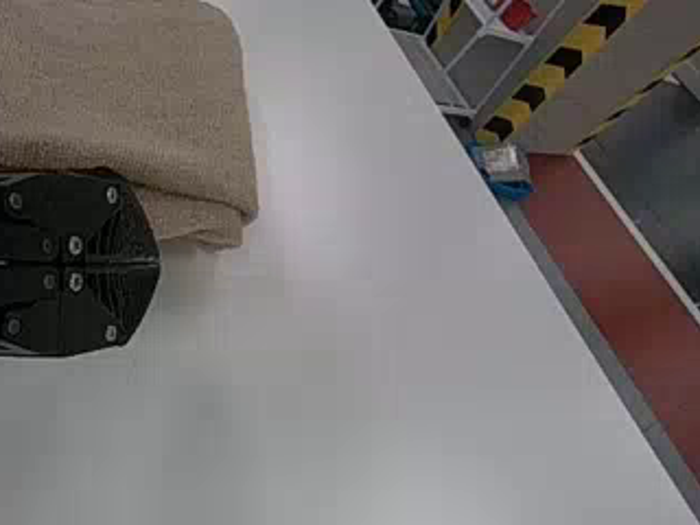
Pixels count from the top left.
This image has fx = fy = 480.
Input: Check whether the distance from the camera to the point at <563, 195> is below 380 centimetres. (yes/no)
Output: yes
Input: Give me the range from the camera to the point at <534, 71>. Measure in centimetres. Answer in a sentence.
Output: Seen from the camera, the point at <534, 71> lies at a depth of 202.4 centimetres.
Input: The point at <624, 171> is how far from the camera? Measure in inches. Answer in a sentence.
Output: The distance from the camera to the point at <624, 171> is 121.8 inches.
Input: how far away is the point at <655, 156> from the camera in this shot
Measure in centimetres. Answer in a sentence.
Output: The distance from the camera to the point at <655, 156> is 357.6 centimetres.
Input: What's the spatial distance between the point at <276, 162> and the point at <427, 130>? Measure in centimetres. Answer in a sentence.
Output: The distance separating the point at <276, 162> and the point at <427, 130> is roughly 19.2 centimetres.
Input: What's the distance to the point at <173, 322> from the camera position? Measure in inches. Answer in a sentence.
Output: The point at <173, 322> appears at a camera distance of 9.8 inches.
